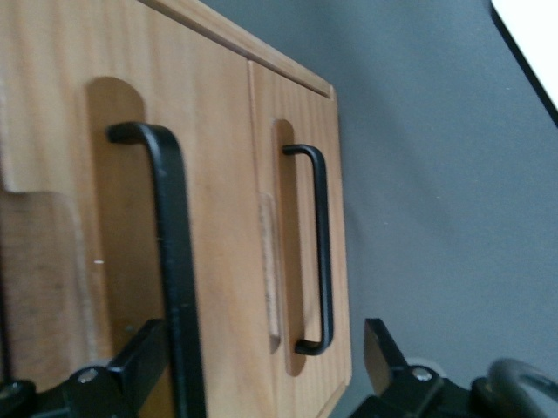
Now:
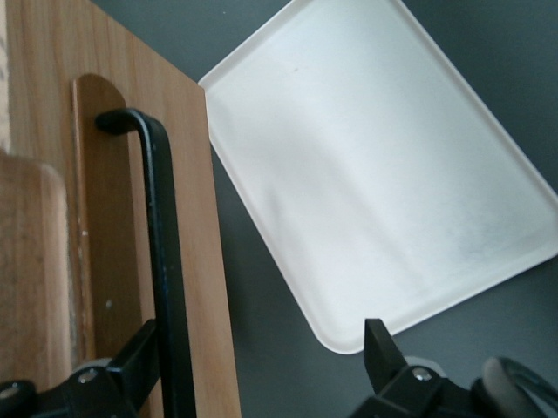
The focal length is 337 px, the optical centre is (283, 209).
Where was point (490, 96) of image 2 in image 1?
out of view
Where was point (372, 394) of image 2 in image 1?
on the gripper
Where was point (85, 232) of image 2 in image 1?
moved
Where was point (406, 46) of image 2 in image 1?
out of view
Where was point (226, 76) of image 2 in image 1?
out of view
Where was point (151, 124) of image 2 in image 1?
moved
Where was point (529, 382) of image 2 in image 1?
on the gripper
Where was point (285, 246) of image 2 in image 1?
out of view
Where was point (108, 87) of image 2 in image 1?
moved
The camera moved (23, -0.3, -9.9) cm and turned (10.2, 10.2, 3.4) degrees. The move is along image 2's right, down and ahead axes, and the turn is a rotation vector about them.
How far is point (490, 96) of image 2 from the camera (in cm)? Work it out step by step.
In image 1: out of view, so can't triangulate
Depth ~ 32.8 cm
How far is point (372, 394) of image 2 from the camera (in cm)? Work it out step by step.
In image 1: it moves with the camera, so can't triangulate
Depth ~ 35.5 cm
